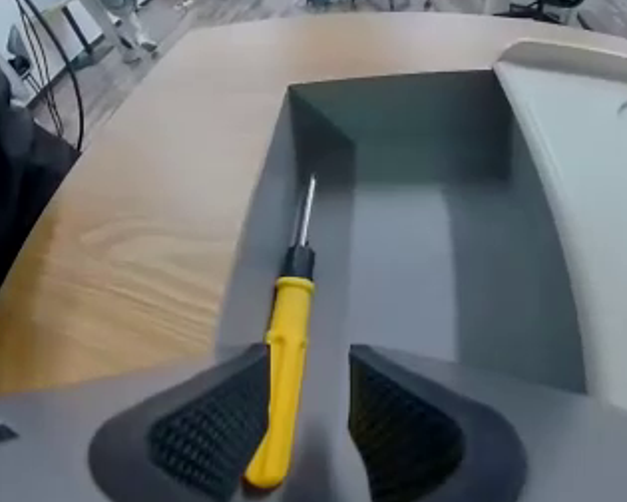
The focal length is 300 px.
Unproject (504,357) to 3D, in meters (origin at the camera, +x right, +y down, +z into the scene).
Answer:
(0.090, 0.054, 0.130)

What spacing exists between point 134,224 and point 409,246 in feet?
0.634

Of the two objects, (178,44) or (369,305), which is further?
(178,44)

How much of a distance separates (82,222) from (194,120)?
13.7cm

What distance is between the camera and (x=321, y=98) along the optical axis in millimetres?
170

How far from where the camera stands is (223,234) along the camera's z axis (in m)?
0.193

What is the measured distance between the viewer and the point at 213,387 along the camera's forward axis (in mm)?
80

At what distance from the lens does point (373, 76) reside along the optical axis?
0.505 ft

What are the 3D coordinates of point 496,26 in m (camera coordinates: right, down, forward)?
(0.235, -0.269, 0.275)

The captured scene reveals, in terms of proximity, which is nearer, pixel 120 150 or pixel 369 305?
pixel 369 305

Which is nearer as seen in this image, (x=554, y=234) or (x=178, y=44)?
(x=554, y=234)

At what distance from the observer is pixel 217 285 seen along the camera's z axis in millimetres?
177

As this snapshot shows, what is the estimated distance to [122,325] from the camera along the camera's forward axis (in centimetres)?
17.0

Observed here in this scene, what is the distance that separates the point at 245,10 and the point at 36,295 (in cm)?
300.0

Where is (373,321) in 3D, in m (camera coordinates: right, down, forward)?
(0.030, 0.036, 0.150)

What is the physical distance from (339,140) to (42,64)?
133.14 inches

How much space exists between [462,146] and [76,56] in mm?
3667

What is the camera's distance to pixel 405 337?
0.474 ft

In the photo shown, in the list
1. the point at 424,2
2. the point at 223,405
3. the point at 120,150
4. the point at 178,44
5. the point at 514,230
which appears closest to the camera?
the point at 223,405

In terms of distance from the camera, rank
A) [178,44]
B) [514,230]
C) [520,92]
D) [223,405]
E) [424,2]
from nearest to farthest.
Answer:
1. [223,405]
2. [520,92]
3. [514,230]
4. [178,44]
5. [424,2]

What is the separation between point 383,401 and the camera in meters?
0.087

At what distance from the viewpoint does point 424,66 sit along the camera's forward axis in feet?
0.818

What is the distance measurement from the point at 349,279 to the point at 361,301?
1.3 cm
